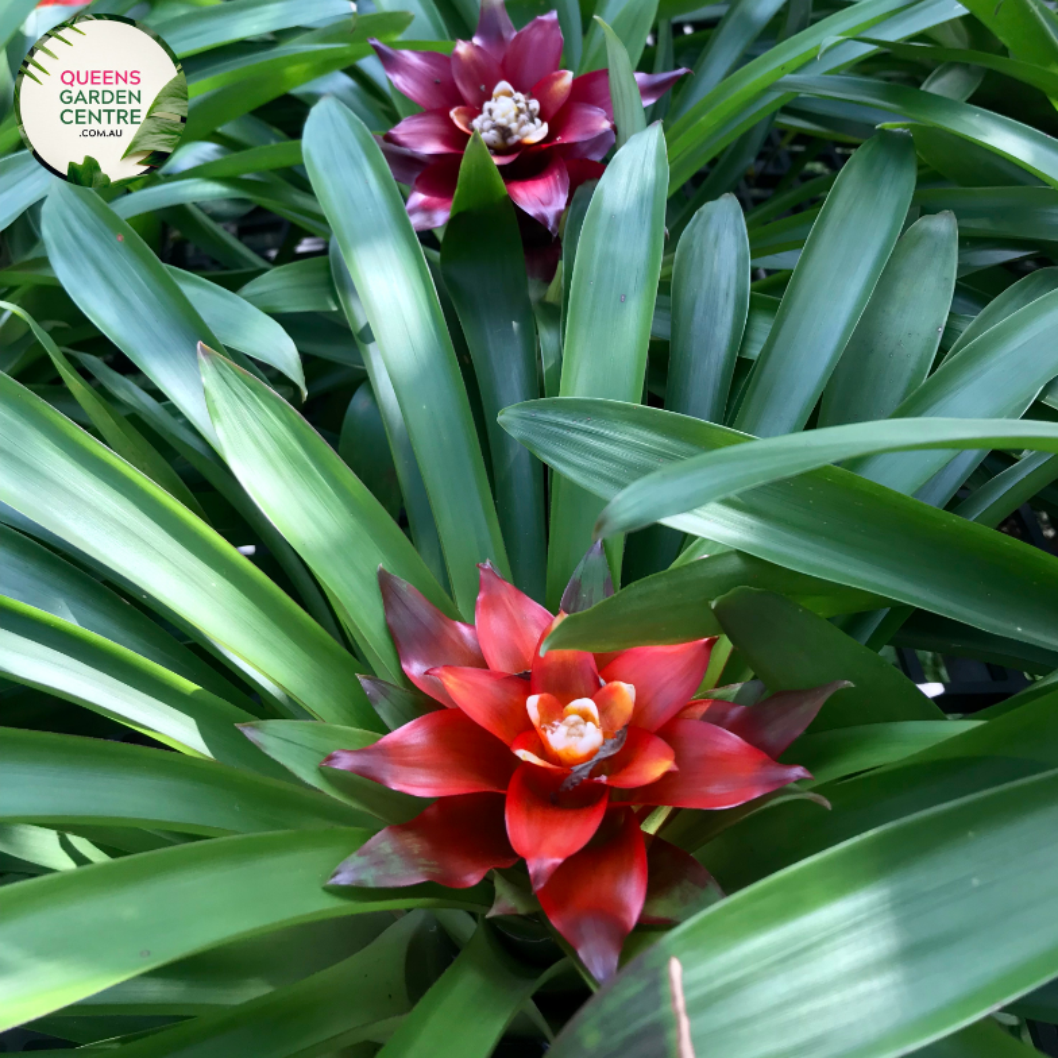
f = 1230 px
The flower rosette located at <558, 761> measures 140 millimetres across.
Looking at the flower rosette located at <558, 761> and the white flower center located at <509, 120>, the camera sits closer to the flower rosette.
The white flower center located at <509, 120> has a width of 30 millimetres.
